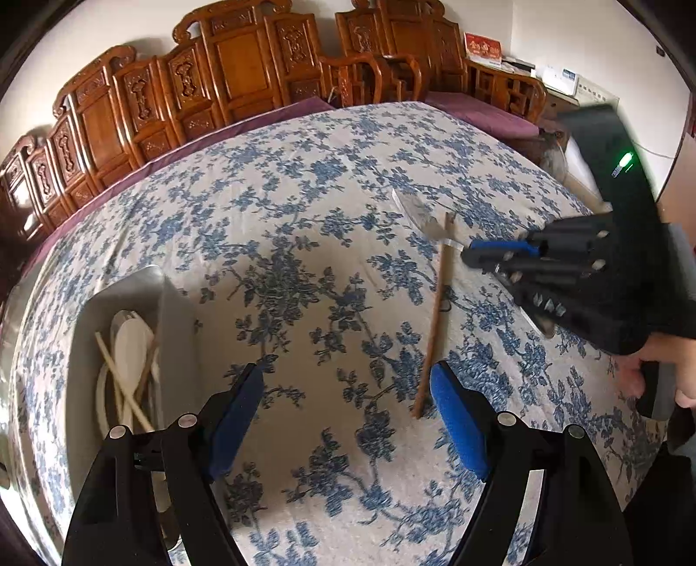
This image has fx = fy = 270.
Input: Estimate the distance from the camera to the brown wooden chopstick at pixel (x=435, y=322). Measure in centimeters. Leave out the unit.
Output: 19.2
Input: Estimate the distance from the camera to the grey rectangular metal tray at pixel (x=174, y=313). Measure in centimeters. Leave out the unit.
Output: 17.0
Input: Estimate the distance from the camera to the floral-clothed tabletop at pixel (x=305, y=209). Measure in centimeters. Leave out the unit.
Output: 28.3
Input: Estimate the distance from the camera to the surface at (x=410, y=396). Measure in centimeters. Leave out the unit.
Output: 16.4
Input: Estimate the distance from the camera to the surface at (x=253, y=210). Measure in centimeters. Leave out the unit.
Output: 29.1
